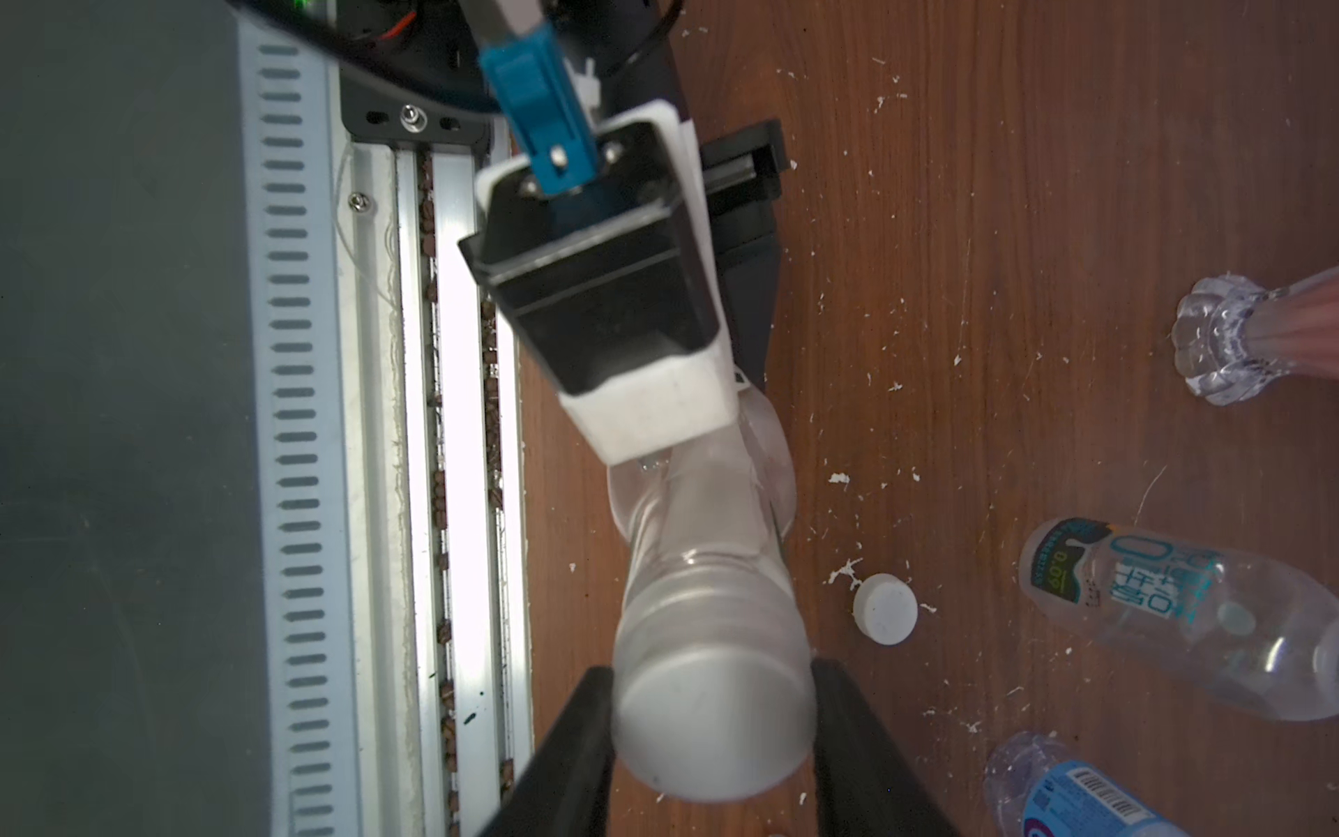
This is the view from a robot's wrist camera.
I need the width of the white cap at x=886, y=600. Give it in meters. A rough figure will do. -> 0.05 m wide.
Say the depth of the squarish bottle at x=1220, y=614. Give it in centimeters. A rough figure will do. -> 23 cm.
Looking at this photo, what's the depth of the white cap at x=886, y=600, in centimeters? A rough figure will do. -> The camera is 31 cm from the white cap at x=886, y=600.
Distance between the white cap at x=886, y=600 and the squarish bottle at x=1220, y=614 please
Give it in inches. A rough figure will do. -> Straight line: 6 in.
